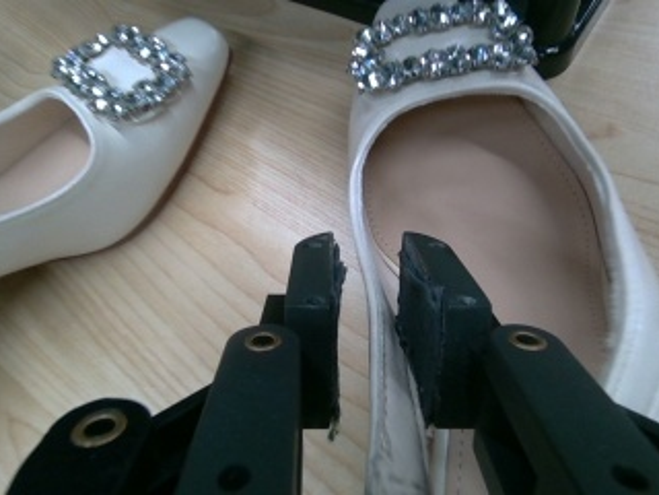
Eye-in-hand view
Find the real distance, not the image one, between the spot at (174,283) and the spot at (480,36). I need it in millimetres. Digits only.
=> 149
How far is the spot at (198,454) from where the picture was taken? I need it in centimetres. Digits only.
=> 5.1
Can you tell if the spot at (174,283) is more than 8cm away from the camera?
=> yes
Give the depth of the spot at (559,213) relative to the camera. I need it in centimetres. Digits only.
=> 15.0
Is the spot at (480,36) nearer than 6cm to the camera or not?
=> no
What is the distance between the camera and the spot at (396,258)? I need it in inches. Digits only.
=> 6.5
